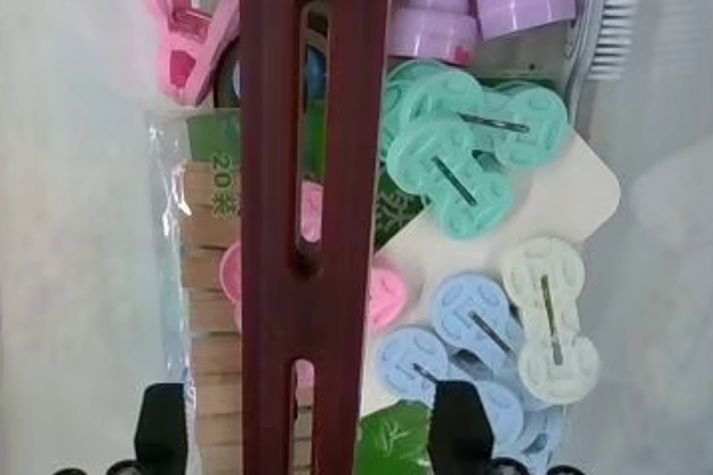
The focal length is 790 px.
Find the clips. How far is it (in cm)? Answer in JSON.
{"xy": [470, 150], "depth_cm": 23.1}
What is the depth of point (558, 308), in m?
0.253
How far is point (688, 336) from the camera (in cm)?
27.6
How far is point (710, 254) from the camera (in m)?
0.261
